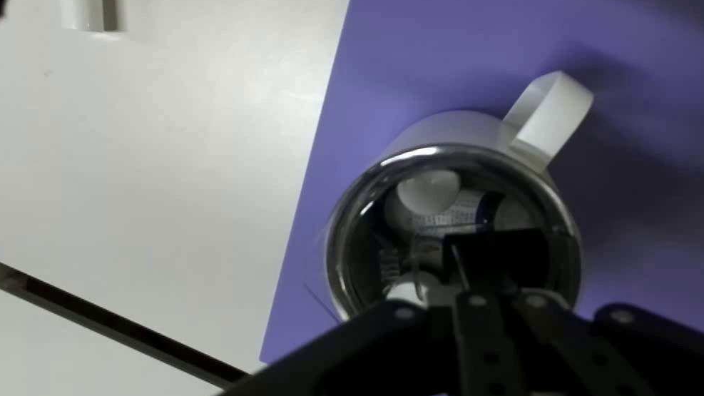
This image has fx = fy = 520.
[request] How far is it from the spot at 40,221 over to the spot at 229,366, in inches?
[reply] About 5.7 in, straight-line.
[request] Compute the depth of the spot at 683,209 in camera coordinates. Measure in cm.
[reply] About 23.7 cm.
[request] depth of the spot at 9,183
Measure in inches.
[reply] Around 12.9 in.
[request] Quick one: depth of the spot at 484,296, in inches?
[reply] 5.0 in, roughly.
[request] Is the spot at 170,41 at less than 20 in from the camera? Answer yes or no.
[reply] Yes
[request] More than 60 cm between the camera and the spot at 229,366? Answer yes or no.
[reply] No
